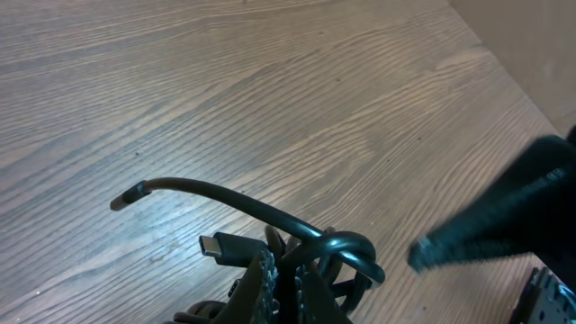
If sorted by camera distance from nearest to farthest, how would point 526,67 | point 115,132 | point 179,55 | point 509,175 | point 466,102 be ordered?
point 509,175 < point 115,132 < point 179,55 < point 466,102 < point 526,67

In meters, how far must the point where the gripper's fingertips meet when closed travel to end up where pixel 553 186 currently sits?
0.12

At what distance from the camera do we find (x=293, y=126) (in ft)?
1.29

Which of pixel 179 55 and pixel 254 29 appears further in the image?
pixel 254 29

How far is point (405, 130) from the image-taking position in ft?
1.57

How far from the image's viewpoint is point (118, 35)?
34.8cm

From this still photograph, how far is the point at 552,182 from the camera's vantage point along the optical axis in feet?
0.39

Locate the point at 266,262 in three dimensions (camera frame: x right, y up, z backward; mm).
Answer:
(-6, -29, -84)

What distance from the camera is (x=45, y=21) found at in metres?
0.32

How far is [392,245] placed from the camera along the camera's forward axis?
0.38 meters

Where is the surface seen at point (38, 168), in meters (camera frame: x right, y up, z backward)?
(-0.229, -0.006, -0.264)

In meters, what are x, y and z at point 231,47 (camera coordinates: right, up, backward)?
(-0.080, 0.161, -0.408)

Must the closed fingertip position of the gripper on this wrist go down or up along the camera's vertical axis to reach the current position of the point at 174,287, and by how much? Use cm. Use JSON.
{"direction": "down", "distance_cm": 8.2}

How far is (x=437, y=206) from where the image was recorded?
0.44 m

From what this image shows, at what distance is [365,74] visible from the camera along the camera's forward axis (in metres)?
0.50

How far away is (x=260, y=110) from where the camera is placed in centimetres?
38.3

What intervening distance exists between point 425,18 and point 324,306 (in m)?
0.76

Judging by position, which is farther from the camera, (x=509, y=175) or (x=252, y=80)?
(x=252, y=80)

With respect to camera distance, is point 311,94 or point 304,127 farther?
point 311,94

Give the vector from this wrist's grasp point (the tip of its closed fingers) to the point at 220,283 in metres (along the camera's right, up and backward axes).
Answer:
(-0.066, -0.084, -0.190)

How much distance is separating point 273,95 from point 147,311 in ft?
0.94

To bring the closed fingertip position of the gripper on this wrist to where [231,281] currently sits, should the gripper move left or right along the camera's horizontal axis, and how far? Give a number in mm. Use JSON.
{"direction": "left", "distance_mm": 56}

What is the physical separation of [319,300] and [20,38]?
0.41 m

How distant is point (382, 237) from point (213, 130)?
0.829 feet

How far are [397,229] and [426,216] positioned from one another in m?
0.06

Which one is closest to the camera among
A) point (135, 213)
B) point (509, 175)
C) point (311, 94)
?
point (509, 175)

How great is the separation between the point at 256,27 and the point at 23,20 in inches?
10.80
